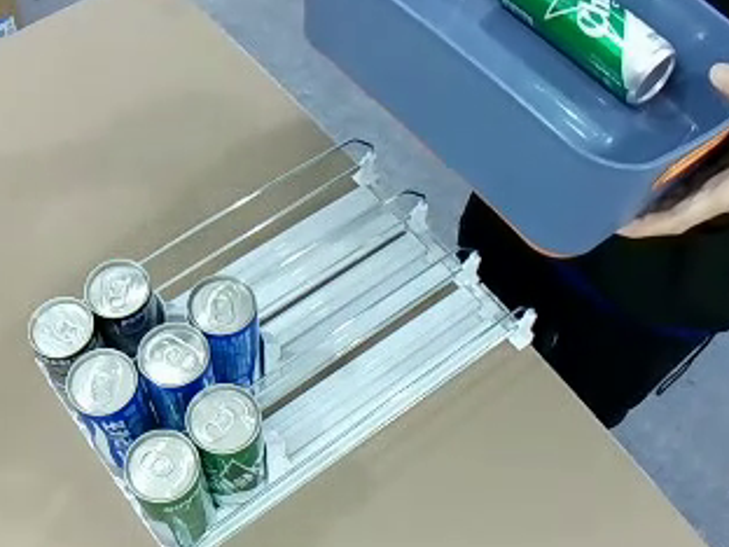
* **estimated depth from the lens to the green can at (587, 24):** 54 centimeters
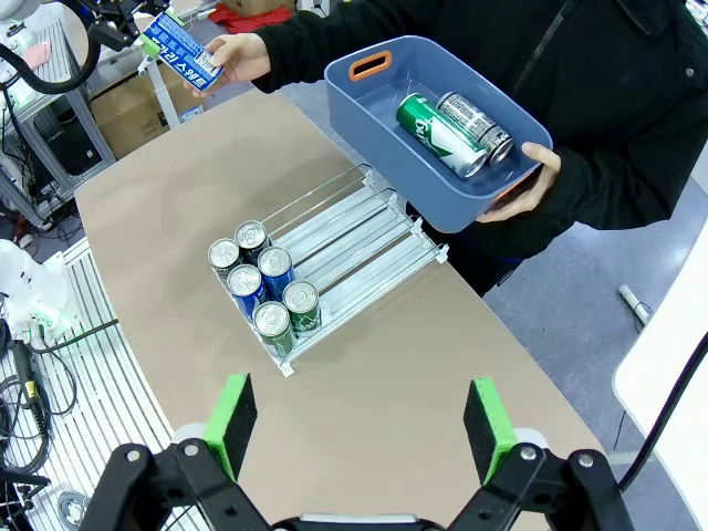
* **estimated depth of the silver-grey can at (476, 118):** 49 centimeters
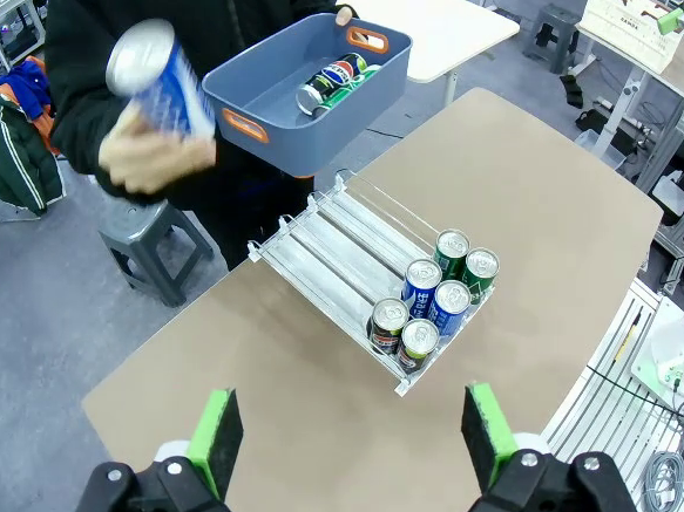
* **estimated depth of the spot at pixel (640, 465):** 64 centimeters
